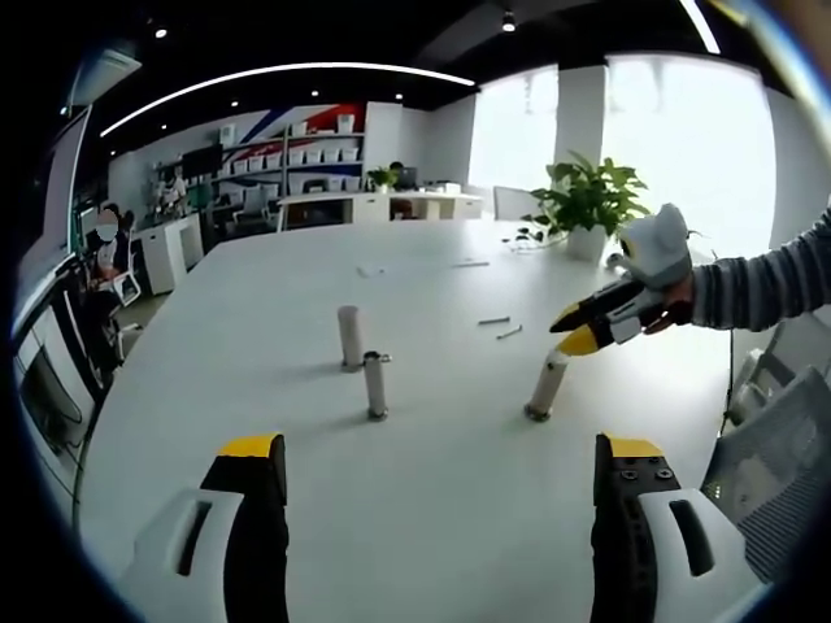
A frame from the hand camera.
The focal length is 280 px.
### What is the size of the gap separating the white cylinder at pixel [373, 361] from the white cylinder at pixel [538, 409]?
Approx. 12.3 centimeters

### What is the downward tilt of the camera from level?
Approx. 28°

